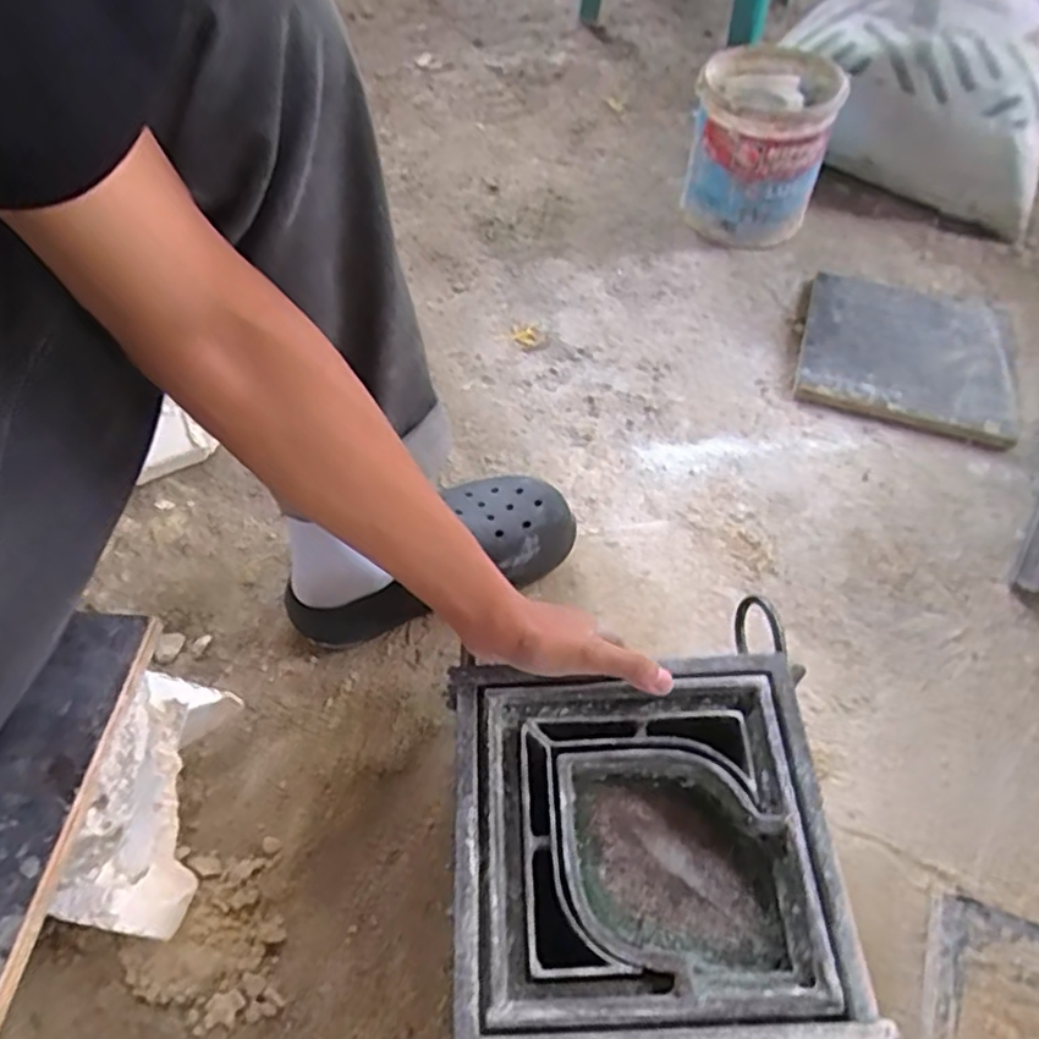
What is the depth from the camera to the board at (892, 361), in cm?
91.2
